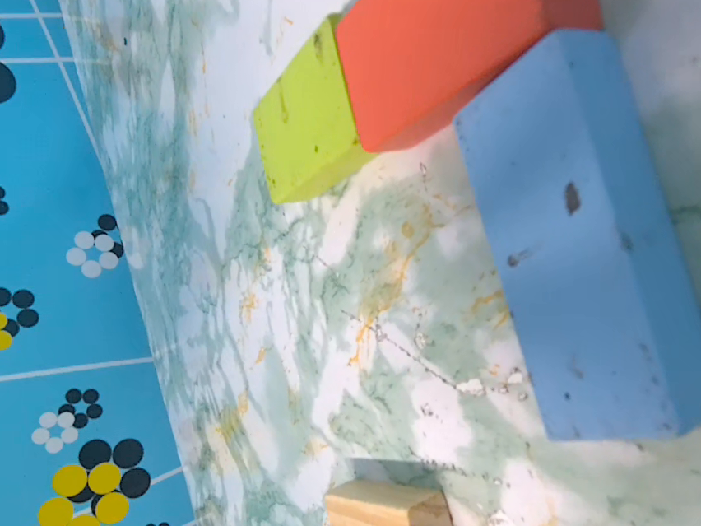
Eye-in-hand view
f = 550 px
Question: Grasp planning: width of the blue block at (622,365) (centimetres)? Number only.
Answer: 3.0

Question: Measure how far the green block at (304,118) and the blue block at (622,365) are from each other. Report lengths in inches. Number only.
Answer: 4.3

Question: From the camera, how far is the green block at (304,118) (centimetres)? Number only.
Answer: 15.4

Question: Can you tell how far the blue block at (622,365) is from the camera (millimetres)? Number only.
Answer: 87

